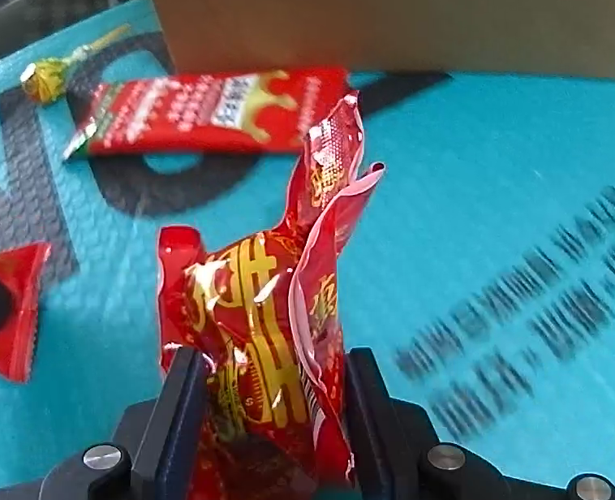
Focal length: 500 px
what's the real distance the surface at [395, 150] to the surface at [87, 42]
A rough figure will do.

Approximately 224 mm

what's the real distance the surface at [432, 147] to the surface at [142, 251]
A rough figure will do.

Approximately 119 mm

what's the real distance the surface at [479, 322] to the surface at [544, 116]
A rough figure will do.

Approximately 106 mm

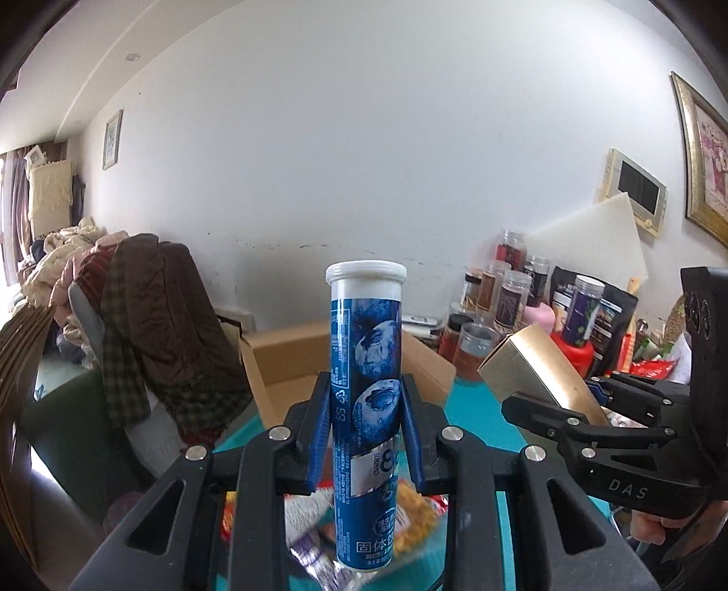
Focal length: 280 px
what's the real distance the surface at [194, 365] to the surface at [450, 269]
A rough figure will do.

Approximately 794 mm

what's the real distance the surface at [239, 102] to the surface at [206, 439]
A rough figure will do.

Approximately 1076 mm

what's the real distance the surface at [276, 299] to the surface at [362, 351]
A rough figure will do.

Approximately 847 mm

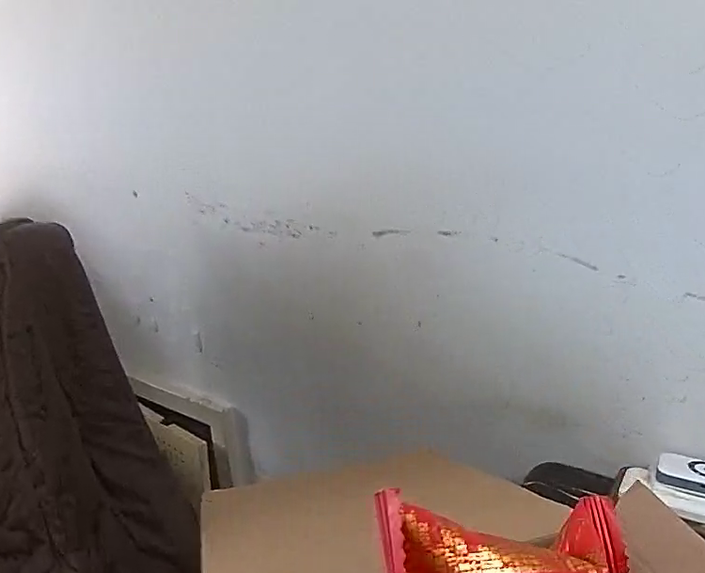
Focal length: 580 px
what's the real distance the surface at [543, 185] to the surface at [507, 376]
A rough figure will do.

Approximately 191 mm

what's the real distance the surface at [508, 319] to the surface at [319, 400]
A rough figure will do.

Approximately 270 mm

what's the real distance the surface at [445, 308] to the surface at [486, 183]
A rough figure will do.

Approximately 132 mm

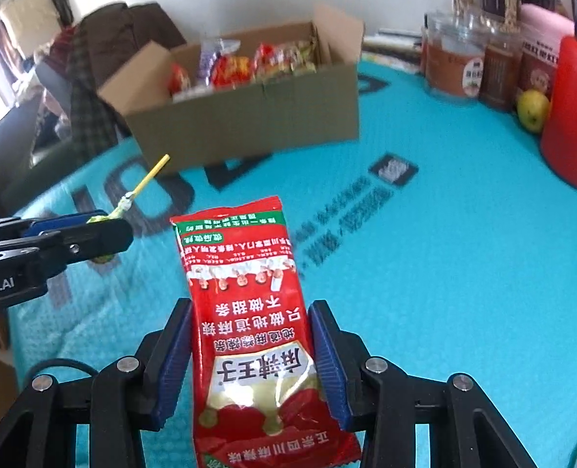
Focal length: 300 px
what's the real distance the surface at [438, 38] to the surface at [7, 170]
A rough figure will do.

Approximately 1252 mm

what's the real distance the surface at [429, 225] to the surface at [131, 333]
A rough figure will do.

Approximately 244 mm

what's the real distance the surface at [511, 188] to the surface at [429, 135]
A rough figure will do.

Approximately 108 mm

